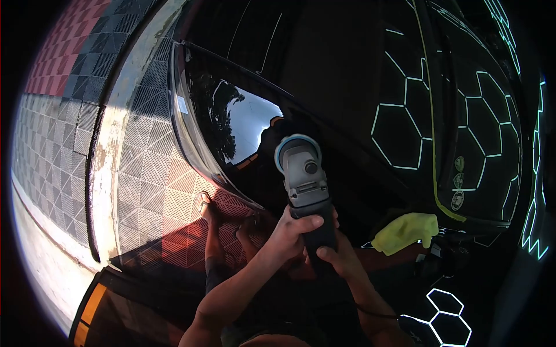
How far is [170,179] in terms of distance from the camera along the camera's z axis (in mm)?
952

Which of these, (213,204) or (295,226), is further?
(213,204)

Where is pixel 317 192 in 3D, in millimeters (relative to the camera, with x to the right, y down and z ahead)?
(43, 28, 243)

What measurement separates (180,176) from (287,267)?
0.815 meters

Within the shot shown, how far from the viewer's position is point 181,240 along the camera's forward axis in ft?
3.347

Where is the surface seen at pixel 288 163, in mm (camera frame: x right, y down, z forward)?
(4, -13, 255)

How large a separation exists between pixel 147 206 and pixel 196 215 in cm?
38.3

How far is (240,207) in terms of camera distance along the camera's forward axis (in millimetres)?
1094

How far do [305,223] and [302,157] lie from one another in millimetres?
93

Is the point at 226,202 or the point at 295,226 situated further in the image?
the point at 226,202

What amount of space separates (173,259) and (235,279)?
112.7cm

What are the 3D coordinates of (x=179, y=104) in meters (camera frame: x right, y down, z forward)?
(-0.287, -0.182, 0.388)

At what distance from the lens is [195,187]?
1.008 m

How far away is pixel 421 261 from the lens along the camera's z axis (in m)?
2.298

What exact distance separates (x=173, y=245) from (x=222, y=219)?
17.66 inches

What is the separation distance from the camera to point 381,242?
16.93 inches

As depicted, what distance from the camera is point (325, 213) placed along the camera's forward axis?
9.97 inches

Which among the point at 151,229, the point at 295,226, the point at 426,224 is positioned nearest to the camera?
the point at 295,226

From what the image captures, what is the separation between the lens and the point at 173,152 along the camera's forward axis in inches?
36.80

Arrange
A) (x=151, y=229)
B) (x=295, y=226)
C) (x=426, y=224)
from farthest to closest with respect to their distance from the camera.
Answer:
(x=151, y=229)
(x=426, y=224)
(x=295, y=226)

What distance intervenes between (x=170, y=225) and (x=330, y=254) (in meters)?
1.148

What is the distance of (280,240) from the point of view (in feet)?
0.890
